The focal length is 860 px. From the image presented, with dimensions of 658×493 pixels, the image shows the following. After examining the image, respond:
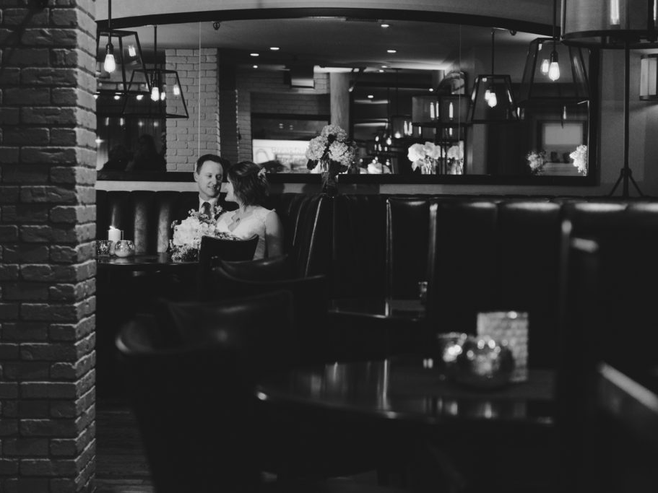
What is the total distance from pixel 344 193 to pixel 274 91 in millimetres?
3218

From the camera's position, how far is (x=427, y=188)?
22.0 feet

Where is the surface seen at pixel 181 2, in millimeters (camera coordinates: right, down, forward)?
(-1169, -1937, 6855)

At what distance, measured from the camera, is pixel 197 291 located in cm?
474

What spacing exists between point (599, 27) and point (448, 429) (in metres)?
2.54

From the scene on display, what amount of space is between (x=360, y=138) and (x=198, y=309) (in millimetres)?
6601

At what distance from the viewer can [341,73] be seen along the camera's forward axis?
8.64 metres

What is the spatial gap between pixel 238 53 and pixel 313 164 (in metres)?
2.07

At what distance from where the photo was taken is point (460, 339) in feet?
6.52

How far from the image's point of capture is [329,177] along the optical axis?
6.26 m

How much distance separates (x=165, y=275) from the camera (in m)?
5.71

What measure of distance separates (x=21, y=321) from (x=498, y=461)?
2.02 meters

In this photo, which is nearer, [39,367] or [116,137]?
[39,367]

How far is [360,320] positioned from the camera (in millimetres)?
3365

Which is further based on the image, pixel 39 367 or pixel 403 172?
pixel 403 172

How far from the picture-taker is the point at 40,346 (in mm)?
3271

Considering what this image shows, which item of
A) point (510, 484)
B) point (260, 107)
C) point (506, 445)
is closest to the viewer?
point (510, 484)

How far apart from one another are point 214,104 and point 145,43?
78 centimetres

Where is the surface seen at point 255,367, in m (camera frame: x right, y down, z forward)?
(-0.19, 0.32, 2.28)

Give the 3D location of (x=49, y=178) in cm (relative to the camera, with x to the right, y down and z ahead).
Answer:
(-105, -26, 326)

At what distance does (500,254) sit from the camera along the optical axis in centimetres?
282

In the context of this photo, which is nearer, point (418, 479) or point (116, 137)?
point (418, 479)

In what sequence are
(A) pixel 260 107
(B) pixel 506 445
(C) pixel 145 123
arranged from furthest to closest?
(C) pixel 145 123 → (A) pixel 260 107 → (B) pixel 506 445
